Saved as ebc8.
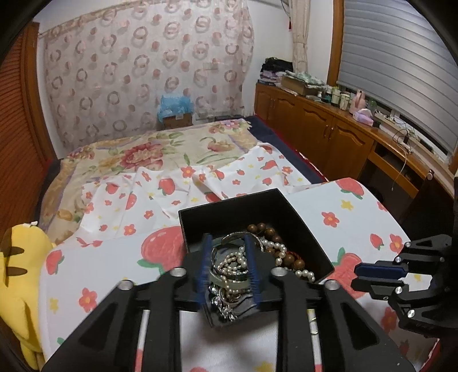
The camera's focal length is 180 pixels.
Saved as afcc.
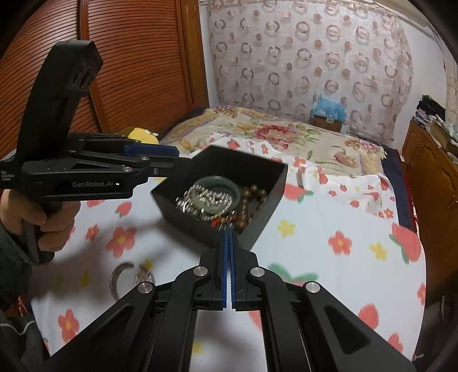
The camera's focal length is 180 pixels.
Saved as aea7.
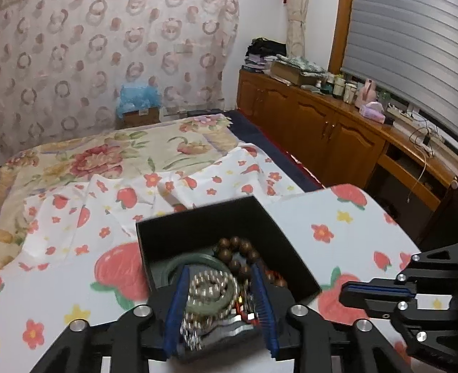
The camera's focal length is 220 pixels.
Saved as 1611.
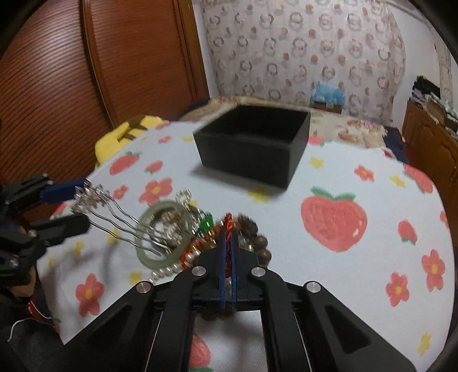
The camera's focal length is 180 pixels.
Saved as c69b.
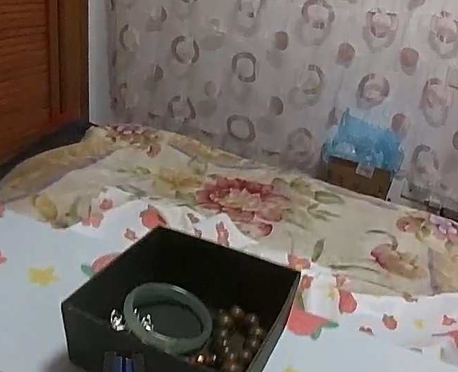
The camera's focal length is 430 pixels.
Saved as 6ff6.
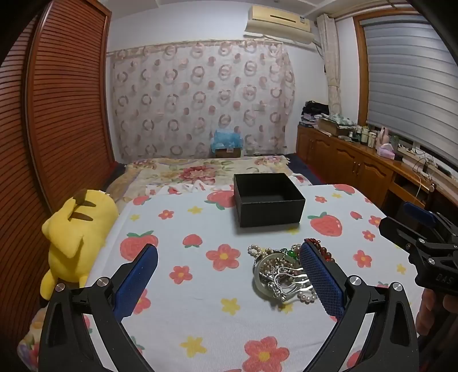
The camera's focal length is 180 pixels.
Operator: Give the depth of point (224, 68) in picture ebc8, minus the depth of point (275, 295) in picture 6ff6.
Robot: 136.2 cm
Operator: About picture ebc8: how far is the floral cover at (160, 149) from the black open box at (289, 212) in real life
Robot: about 93.2 cm
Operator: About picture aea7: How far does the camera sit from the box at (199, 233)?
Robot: about 22.8 cm
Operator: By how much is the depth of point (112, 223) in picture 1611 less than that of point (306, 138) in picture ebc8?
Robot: 124.8 cm
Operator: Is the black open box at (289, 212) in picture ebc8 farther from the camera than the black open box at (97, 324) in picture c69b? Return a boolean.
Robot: false
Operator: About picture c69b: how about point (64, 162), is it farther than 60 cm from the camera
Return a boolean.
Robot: true
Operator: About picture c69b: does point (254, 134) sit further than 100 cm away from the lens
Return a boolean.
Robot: true
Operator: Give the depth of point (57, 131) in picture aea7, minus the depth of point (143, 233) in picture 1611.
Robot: 125.5 cm
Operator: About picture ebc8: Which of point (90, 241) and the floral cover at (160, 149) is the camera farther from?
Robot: the floral cover at (160, 149)
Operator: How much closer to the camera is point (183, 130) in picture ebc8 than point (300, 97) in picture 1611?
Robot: 56.1 cm
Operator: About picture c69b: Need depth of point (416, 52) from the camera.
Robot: about 182.6 cm
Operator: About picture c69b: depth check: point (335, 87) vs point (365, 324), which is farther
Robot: point (335, 87)
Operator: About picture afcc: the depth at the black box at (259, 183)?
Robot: about 25.5 cm
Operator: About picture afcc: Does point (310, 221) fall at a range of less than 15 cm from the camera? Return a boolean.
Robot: false
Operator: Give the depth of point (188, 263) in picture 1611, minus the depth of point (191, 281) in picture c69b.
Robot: -21.6 cm
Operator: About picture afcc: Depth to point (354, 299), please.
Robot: about 13.1 cm
